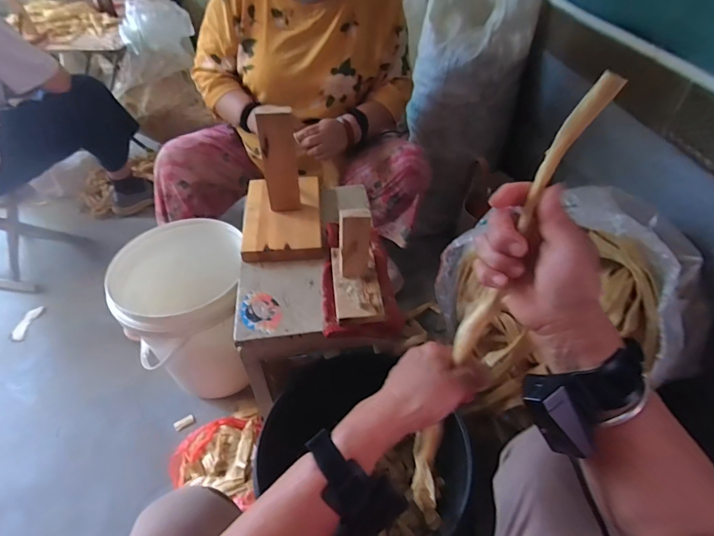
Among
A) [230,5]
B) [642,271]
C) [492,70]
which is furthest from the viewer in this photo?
[492,70]

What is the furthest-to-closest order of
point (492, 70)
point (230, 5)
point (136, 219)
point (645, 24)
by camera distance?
point (136, 219), point (492, 70), point (230, 5), point (645, 24)

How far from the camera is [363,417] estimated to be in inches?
13.35

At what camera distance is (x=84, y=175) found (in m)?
1.466

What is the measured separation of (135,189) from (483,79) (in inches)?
47.36

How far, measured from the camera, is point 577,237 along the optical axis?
0.931 feet

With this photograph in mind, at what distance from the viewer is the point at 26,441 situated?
893mm

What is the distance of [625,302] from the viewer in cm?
54.3

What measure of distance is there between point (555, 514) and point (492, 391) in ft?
0.820

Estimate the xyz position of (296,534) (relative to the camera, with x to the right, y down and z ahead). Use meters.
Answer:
(-0.045, 0.200, 0.297)

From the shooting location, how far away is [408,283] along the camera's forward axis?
1.163 meters

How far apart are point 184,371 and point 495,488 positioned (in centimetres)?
73.6

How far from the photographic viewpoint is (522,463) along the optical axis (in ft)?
1.513

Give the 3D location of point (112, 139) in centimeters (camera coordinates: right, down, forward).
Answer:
(-79.2, -41.5, 128.4)

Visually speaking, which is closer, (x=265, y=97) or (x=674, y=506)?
(x=674, y=506)

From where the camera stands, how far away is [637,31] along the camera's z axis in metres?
0.800

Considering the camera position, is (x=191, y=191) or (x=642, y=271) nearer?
(x=642, y=271)

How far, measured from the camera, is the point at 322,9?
0.870 m

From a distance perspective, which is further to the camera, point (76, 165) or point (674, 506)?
point (76, 165)

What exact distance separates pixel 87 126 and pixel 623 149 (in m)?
1.395

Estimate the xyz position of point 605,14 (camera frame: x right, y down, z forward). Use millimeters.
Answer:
(570, -581, 908)

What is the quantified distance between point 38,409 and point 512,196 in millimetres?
1144

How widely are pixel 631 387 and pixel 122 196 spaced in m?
1.560
